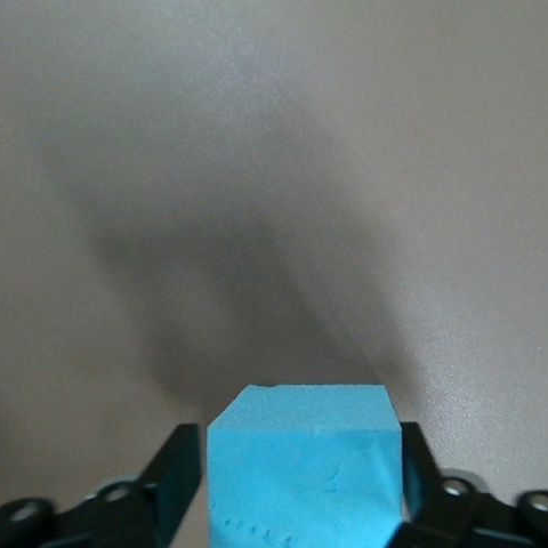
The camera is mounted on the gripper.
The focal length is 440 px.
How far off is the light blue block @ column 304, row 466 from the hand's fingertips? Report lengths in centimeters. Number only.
3.9
